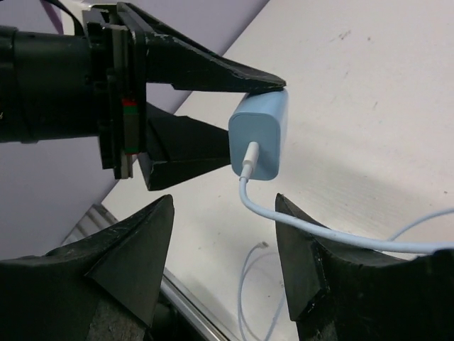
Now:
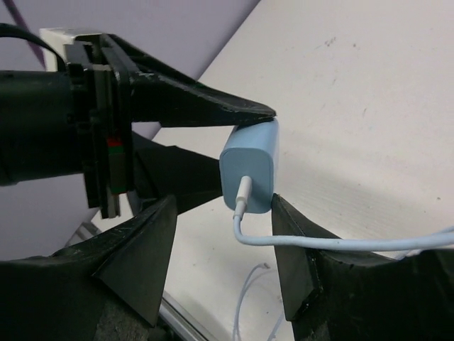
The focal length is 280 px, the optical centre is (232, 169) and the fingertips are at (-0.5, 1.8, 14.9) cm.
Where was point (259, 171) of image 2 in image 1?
[266, 137]
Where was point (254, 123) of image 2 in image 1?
[264, 91]
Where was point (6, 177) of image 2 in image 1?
[28, 134]
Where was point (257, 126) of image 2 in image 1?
[267, 95]
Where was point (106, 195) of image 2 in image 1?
[119, 154]
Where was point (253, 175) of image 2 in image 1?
[261, 142]
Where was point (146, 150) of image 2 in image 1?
[158, 118]
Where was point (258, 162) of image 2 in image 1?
[266, 129]
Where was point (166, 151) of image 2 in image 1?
[177, 120]
